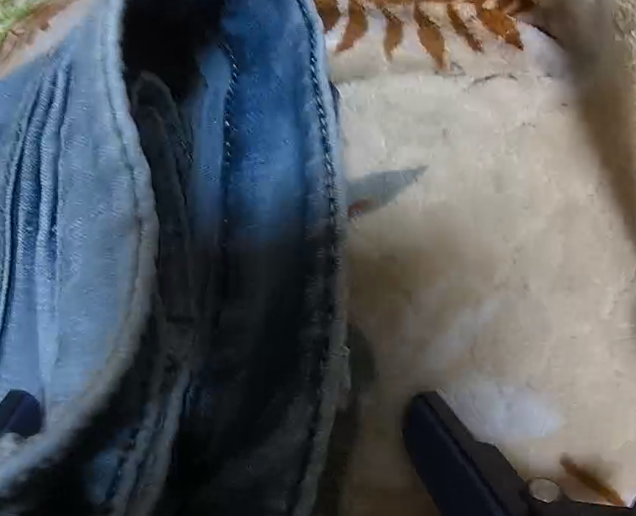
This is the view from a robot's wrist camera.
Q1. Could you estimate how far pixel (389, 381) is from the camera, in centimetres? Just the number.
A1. 12.1

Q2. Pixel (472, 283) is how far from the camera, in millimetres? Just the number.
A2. 124

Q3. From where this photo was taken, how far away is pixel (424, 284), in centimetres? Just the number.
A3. 12.9

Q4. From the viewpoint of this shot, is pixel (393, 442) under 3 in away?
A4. No

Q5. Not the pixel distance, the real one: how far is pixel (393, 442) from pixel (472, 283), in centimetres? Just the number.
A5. 4.9

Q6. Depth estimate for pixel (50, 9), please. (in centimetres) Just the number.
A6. 33.3

